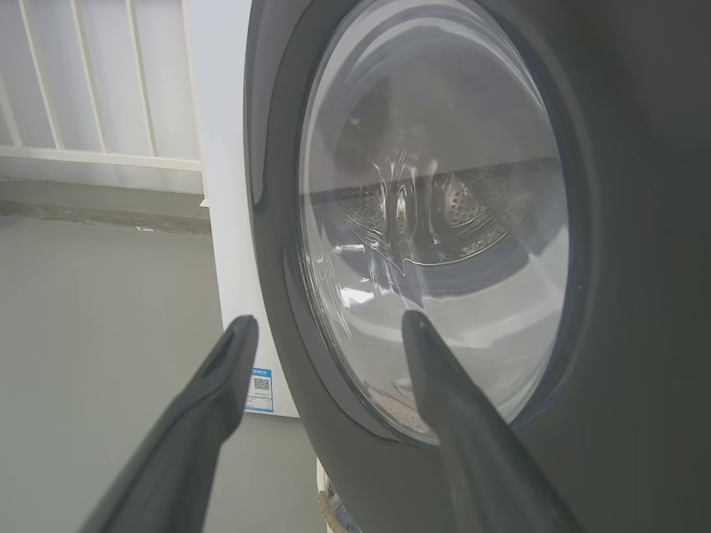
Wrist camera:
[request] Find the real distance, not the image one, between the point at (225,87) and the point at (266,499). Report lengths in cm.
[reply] 54.7 centimetres
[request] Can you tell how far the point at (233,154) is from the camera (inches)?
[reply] 16.4 inches
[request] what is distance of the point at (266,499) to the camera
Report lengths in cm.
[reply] 53.0 centimetres
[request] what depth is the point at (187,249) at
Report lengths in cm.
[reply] 114.7 centimetres
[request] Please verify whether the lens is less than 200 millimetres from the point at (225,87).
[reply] no
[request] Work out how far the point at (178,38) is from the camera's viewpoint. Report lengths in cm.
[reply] 95.0 centimetres
